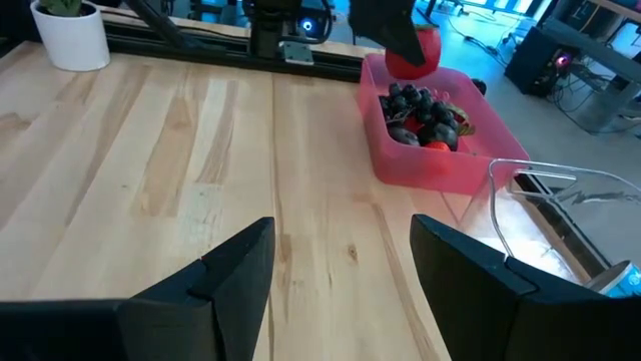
### Figure out whether the tomato at (x=402, y=69) lies left or right of the hand.
Relative to the end effector, the tomato at (x=402, y=69) falls on the right.

### How far should I advance the hand so its fingertips are level with the tomato at (x=402, y=69)?
Measured along the approach axis, the fingertips are short of the tomato at (x=402, y=69) by 297 mm.

### how about the tomato at (x=402, y=69), up or down from the tool axis in the gripper cam?
To point right at the tomato at (x=402, y=69), the image-frame shift for the gripper is up.

